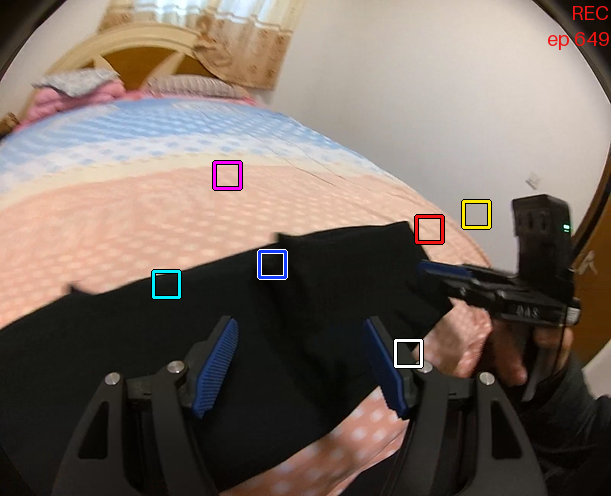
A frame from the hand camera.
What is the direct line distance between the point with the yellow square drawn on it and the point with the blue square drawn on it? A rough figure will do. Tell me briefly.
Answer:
That's roughly 138 cm.
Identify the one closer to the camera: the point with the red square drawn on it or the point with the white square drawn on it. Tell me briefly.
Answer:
The point with the white square drawn on it sits closer.
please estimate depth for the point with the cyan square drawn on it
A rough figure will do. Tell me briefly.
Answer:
15 cm or so.
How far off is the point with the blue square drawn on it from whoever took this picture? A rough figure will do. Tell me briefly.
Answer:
The camera is 19 cm from the point with the blue square drawn on it.
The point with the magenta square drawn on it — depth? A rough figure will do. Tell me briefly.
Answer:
34 cm, roughly.
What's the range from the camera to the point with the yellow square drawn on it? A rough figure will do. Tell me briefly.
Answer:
Roughly 105 cm.
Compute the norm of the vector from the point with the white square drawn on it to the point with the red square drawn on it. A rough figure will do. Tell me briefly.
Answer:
~40 cm
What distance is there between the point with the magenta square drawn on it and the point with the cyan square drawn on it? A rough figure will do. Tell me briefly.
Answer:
Approximately 24 cm.
